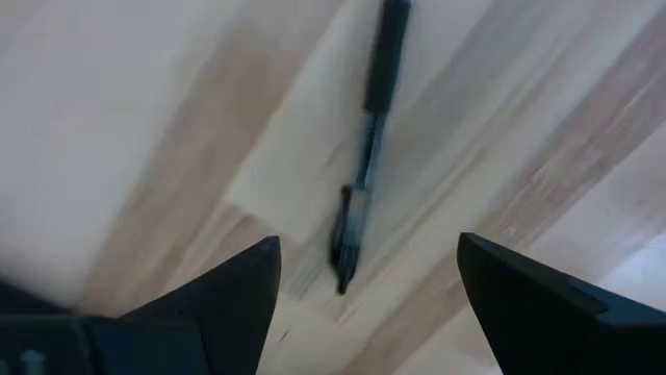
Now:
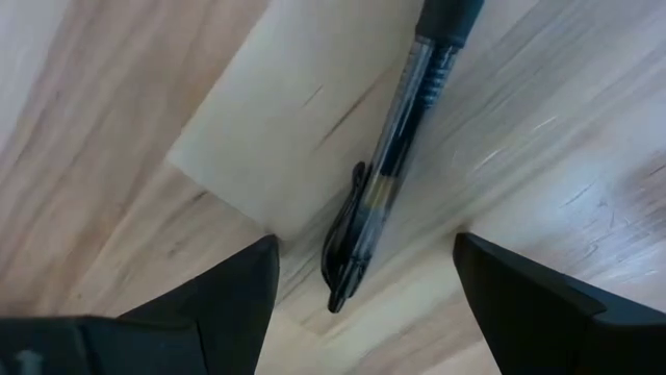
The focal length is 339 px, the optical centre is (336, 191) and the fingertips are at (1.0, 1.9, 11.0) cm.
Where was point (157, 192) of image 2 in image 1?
[217, 220]
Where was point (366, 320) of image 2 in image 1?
[367, 303]
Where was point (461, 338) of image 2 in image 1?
[444, 310]
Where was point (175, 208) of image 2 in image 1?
[228, 230]
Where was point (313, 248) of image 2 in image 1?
[321, 249]
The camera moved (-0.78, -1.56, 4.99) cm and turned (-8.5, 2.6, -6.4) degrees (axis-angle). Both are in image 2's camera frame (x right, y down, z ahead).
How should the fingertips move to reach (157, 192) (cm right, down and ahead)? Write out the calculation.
Same point in image 1: (217, 220)
Lens distortion: small
Corrected for the turn = (217, 220) rotated by (8.5, -2.6, 6.4) degrees = (200, 155)
Parallax in x = 200 - 157 = 43 px
Pixels from centre = 200 - 336 = -136 px
Depth = (focal length * move right - pixels from centre * move ahead) / parallax = (339 * (-0.78) - (-136) * 4.99) / 43 = (-264.42 - (-678.64)) / 43 = 414.22 / 43 = 9.6 cm
Right of the camera = (x - centre x) * depth / focal length = (157 - 336) * 9.6 / 339 = -5.1 cm
Down from the camera = (y - centre y) * depth / focal length = (192 - 191) * 9.6 / 339 = 0.0 cm
Offset = (right, down, depth) - fingertips = (-5.1, 0.0, 9.6) - (1.0, 1.9, 11.0) = (-6.1, -1.9, -1.4) cm
Would closing now pinch that exact spot? no
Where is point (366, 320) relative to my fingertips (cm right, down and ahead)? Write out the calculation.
Same point in image 1: (367, 303)
Lens distortion: small
Corrected for the turn = (367, 303) rotated by (8.5, -2.6, 6.4) degrees = (341, 251)
Parallax in y = 251 - 320 = -69 px
Pixels from centre = 251 - 191 = 60 px
Depth = (focal length * move down - pixels from centre * move ahead) / parallax = (339 * (-1.56) - 60 * 4.99) / (-69) = (-528.84 - 299.4) / (-69) = -828.24 / (-69) = 12.0 cm
Right of the camera = (x - centre x) * depth / focal length = (366 - 336) * 12.0 / 339 = 1.1 cm
Down from the camera = (y - centre y) * depth / focal length = (320 - 191) * 12.0 / 339 = 4.6 cm
Offset = (right, down, depth) - fingertips = (1.1, 4.6, 12.0) - (1.0, 1.9, 11.0) = (0.1, 2.7, 1.0) cm
Would closing now pinch that exact spot? no
